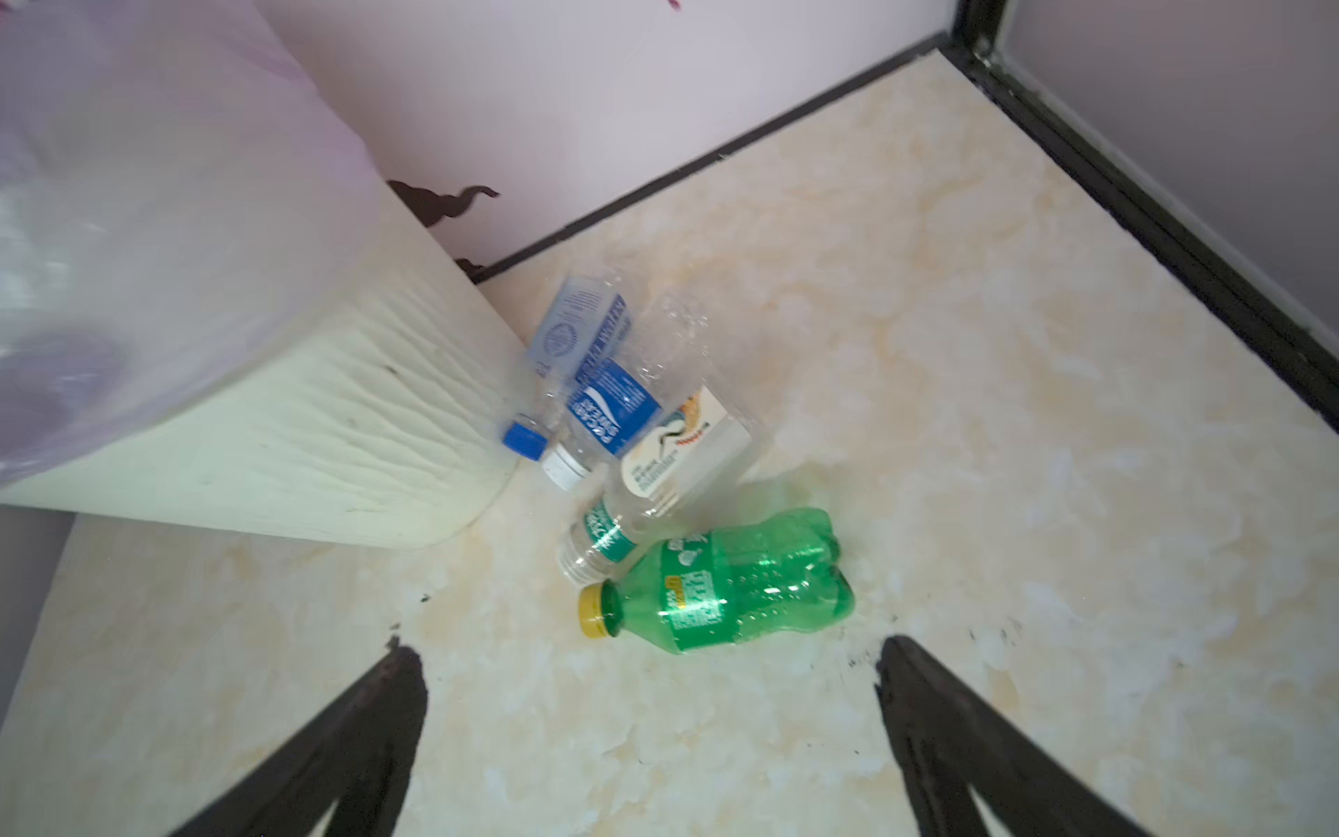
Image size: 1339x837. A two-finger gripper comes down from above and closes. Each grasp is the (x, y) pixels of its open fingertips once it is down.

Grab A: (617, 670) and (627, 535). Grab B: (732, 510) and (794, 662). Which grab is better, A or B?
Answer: B

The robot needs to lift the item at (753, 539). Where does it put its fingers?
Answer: [[695, 522], [720, 668]]

